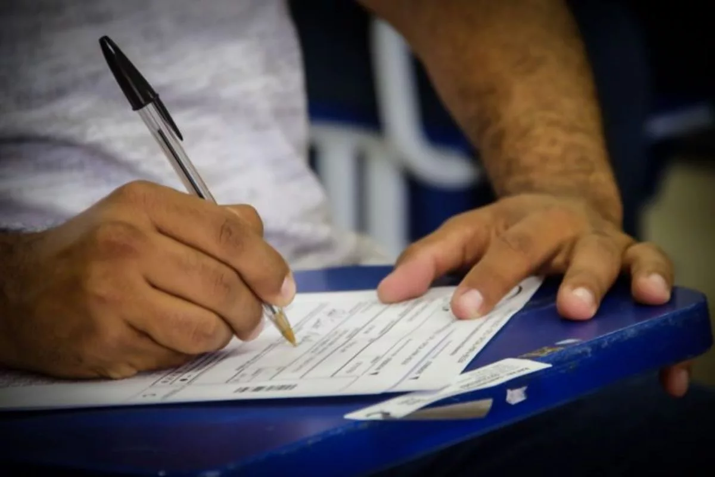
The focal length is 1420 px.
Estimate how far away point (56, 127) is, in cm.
70.6
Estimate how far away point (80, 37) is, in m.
0.715
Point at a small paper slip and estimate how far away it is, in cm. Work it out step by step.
Pixel: (450, 390)
Edges: (346, 418), (550, 365)
Apparent span = sqrt((550 - 346)^2 + (418 - 365)^2) = 211 px
Actual span ≈ 7.5 cm
Depth = focal length * actual span / apparent span = 1420 * 7.5 / 211 = 50.5 cm
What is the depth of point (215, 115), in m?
0.758
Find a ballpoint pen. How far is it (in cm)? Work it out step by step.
Pixel: (168, 141)
Edges: (103, 38), (294, 344)
Apparent span = sqrt((294 - 103)^2 + (344 - 38)^2) = 361 px
Actual span ≈ 14.8 cm
Depth = focal length * actual span / apparent span = 1420 * 14.8 / 361 = 58.2 cm
